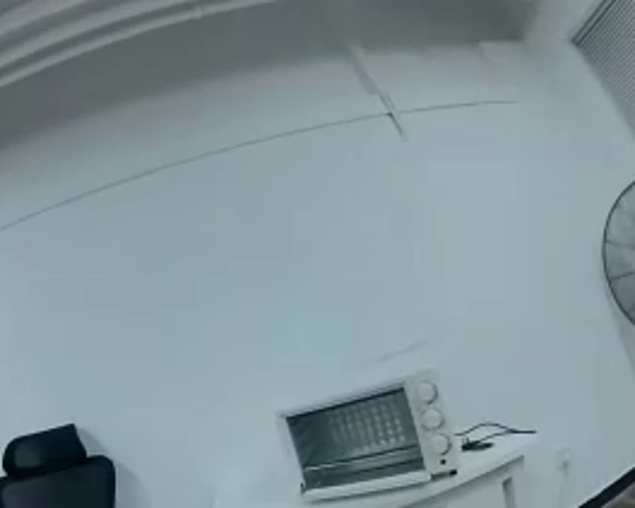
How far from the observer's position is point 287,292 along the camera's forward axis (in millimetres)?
1465

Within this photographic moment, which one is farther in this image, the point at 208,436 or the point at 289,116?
the point at 289,116

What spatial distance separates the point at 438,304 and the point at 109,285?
1384 mm

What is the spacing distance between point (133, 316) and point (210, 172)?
0.73 metres

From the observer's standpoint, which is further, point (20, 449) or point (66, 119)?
point (66, 119)

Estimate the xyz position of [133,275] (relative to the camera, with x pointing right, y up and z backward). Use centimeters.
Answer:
(-74.0, -6.5, -136.1)

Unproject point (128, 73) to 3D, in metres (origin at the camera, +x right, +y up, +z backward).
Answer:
(-0.932, 1.027, -1.763)

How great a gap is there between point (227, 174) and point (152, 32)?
1.12 m

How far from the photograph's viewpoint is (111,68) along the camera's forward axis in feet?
5.79

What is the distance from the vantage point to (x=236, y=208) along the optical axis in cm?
155.6

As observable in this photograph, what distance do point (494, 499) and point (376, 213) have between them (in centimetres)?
130.8

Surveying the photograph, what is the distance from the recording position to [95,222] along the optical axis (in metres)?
1.41

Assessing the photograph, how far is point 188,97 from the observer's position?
1750mm

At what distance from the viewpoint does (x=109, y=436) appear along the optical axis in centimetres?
110.7

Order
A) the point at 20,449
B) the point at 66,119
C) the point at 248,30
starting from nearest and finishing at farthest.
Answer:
the point at 20,449 → the point at 66,119 → the point at 248,30

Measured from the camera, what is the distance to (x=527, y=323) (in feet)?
5.42

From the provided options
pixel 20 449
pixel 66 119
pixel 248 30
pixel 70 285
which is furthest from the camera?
pixel 248 30

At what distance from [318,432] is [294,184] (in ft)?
3.40

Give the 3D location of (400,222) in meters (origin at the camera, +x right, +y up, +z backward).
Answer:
(0.362, 0.139, -1.683)

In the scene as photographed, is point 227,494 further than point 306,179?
No

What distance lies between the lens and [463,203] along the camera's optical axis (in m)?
1.79

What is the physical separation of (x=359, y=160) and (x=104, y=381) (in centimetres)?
147.9

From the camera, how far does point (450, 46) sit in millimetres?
2229
